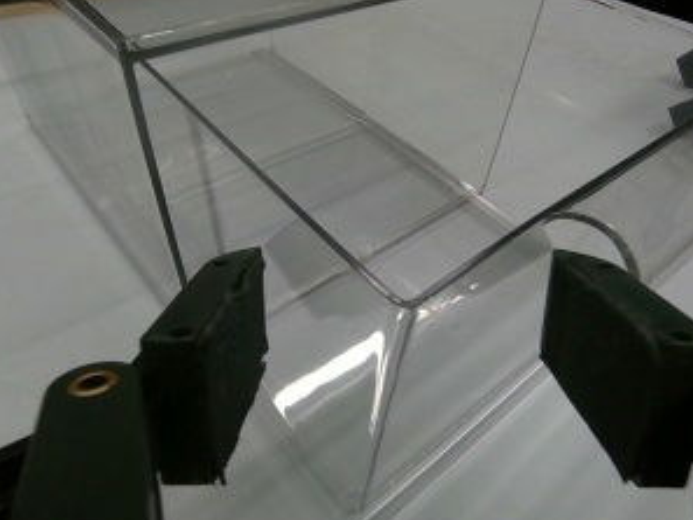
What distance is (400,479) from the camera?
0.16m

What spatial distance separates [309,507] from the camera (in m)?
0.15

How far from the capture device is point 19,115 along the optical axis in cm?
27.8

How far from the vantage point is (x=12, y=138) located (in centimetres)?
26.4

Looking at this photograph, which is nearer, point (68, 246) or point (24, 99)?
point (68, 246)

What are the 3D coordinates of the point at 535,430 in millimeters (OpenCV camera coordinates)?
(65, 58, 171)

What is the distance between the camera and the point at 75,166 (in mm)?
222

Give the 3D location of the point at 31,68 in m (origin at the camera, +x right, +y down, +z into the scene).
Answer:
(-0.121, -0.074, 0.196)

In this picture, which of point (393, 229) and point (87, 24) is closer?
point (87, 24)

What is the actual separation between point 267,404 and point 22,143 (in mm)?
199

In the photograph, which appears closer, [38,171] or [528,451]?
[528,451]

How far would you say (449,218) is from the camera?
243 mm

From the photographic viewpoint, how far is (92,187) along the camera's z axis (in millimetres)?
220

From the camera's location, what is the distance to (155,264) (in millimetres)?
201

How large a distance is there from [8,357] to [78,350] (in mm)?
23

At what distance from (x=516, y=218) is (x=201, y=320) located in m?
0.20

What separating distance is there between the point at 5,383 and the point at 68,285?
0.142 feet
